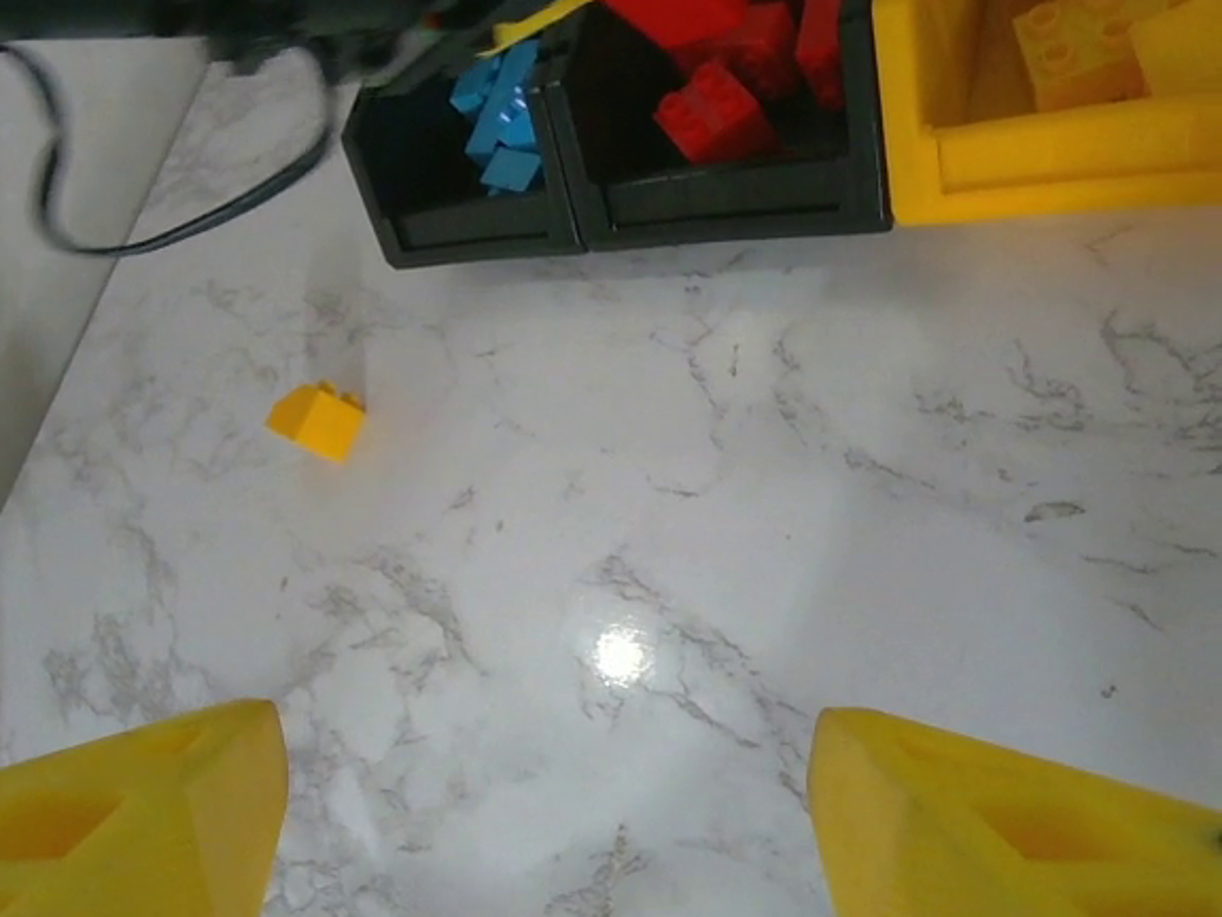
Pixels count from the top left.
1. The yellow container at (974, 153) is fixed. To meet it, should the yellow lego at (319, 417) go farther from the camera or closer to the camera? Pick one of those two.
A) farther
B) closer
B
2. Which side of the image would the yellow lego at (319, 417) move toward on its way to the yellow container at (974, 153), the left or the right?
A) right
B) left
A
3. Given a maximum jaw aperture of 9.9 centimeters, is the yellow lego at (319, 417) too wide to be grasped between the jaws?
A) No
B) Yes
A
